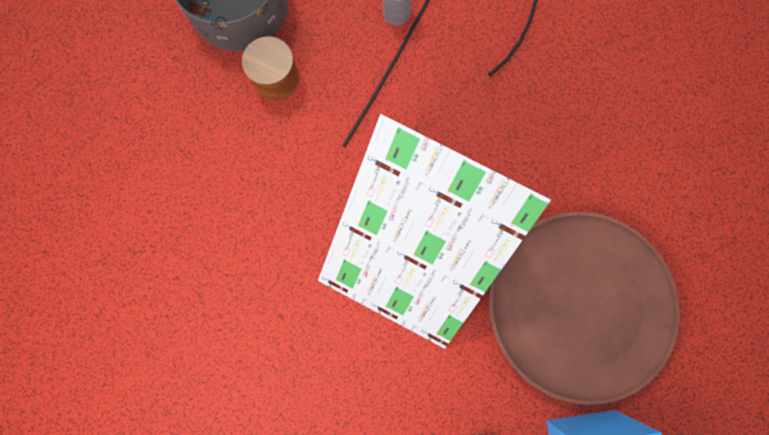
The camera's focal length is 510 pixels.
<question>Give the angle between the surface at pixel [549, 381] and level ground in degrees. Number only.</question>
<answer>25</answer>
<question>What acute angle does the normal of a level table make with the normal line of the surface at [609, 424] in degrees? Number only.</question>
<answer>90</answer>
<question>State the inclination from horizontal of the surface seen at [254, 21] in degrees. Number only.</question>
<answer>90</answer>
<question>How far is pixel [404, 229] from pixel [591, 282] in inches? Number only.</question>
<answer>8.6</answer>
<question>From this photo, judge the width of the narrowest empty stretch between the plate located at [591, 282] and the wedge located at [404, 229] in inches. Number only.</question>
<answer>0.3</answer>
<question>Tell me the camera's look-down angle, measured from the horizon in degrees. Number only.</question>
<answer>81</answer>
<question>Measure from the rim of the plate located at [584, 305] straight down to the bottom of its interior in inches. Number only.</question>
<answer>0.6</answer>
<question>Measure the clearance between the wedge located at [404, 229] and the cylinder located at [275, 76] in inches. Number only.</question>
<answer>5.0</answer>
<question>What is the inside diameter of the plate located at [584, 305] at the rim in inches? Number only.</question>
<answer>7.2</answer>
